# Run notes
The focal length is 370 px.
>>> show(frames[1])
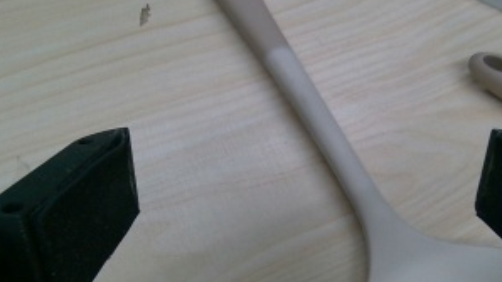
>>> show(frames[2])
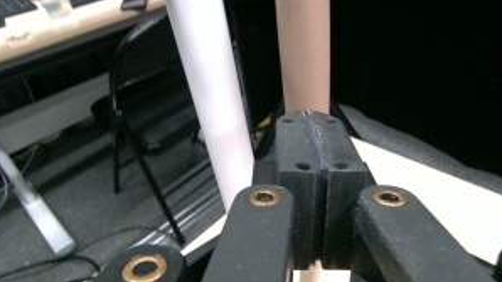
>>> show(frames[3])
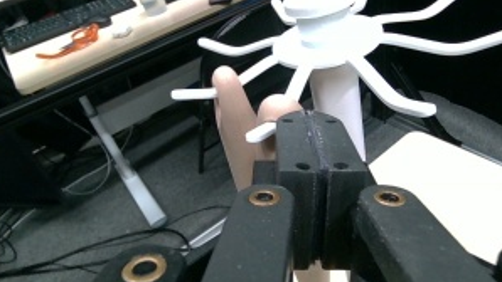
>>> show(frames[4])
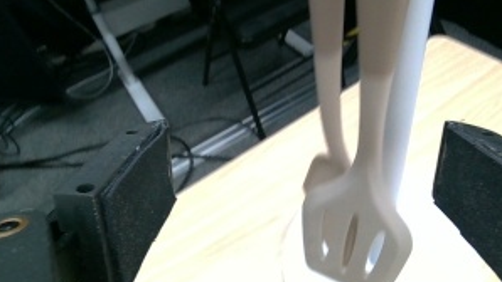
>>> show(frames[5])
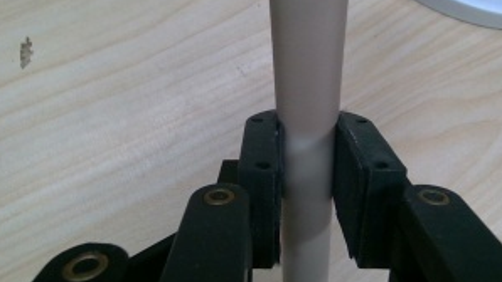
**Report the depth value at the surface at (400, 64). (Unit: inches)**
approx. 7.1 inches

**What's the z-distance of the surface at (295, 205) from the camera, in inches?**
approx. 4.2 inches

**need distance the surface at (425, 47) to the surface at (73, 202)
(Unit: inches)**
approx. 7.3 inches

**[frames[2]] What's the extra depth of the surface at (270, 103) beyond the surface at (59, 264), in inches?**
approx. 13.0 inches

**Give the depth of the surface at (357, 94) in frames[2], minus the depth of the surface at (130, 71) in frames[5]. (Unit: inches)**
55.8 inches

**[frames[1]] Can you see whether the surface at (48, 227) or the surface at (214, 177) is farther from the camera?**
the surface at (214, 177)

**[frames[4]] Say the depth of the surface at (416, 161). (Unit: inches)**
approx. 18.7 inches

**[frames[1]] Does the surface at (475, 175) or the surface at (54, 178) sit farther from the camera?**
the surface at (475, 175)

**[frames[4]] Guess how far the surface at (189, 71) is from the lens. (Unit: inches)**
approx. 68.7 inches

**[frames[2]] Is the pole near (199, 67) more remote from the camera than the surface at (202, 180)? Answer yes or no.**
no

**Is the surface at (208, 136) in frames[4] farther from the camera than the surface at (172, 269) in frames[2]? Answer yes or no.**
yes

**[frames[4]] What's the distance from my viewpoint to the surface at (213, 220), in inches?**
approx. 18.4 inches

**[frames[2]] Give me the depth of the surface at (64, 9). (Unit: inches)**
approx. 44.7 inches

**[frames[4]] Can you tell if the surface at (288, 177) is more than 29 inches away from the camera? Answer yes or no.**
no

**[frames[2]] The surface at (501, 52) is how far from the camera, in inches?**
approx. 41.3 inches

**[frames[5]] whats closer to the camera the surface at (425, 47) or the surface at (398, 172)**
the surface at (398, 172)

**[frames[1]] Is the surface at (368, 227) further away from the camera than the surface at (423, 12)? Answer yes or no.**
no

